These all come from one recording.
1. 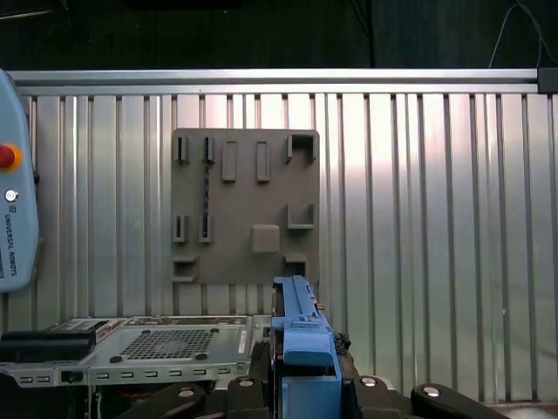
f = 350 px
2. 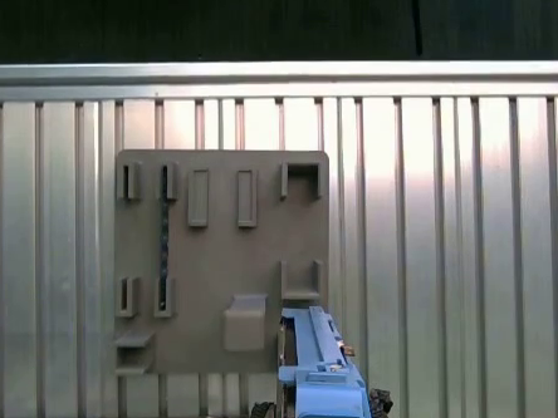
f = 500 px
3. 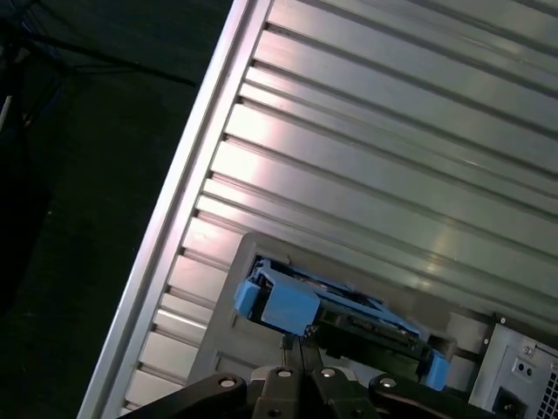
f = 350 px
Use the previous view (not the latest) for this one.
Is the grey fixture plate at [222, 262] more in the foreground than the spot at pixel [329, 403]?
no

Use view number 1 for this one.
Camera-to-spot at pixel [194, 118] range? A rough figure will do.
49 centimetres

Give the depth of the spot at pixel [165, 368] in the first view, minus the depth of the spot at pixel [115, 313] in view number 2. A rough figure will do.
-14 centimetres

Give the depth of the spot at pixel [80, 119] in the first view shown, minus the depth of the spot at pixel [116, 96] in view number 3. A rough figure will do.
-67 centimetres

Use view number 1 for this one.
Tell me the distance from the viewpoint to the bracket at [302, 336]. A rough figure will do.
13 centimetres

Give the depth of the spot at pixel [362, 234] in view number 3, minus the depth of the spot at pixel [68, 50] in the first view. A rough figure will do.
-96 centimetres

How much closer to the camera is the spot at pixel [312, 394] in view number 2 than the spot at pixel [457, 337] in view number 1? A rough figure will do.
38 centimetres

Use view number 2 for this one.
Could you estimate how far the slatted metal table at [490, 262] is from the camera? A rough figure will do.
49 centimetres

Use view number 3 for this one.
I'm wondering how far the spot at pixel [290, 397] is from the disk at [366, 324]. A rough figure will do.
10 centimetres

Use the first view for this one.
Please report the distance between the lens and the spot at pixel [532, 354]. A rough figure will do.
50 centimetres

